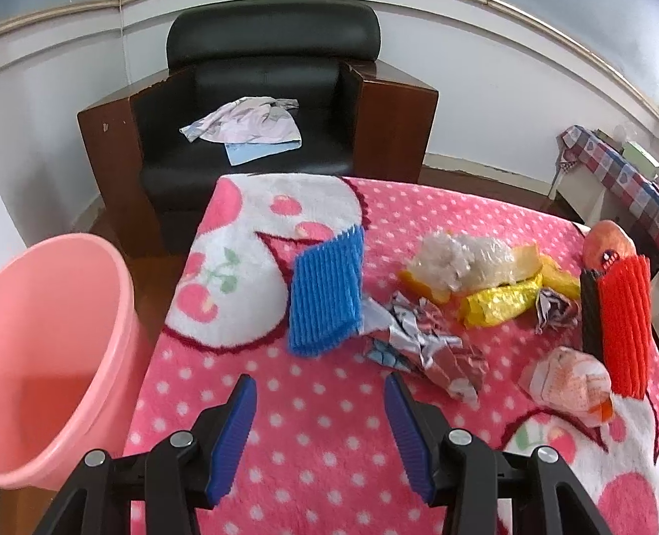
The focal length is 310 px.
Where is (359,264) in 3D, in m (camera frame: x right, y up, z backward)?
(0.018, 0.002, -0.192)

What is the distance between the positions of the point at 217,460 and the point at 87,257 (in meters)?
0.237

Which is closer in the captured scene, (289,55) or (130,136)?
(130,136)

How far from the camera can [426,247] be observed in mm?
189

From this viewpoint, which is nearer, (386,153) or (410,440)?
(410,440)

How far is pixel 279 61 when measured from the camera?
3.107ft

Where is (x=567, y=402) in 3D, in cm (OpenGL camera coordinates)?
(15.2, -7.9, -13.9)

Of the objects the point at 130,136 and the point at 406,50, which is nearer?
the point at 130,136

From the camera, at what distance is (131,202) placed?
0.751 metres

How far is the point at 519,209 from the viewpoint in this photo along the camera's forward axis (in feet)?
1.081

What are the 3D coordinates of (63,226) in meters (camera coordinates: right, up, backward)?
(-1.037, 0.199, -0.876)

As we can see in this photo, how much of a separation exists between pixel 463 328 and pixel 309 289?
11.7 cm

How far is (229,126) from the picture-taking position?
74.3 centimetres

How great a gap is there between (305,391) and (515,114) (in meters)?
1.734

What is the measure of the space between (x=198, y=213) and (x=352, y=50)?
0.822 m

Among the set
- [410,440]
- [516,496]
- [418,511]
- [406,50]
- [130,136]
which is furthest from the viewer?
[406,50]

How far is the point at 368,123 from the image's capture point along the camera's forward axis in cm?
66.1

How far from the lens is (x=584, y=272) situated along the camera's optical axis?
187 millimetres

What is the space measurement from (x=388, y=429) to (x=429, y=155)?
1582mm

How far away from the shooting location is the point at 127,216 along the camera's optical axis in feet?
2.563

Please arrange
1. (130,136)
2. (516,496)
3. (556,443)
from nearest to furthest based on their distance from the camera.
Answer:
(516,496), (556,443), (130,136)

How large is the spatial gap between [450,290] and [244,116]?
0.802m

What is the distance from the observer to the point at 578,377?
0.137m
